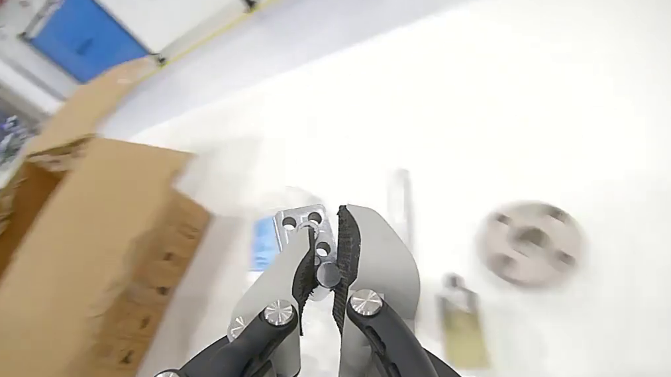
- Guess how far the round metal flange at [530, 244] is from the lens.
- around 20.0cm
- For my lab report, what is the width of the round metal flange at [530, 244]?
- around 5.8cm
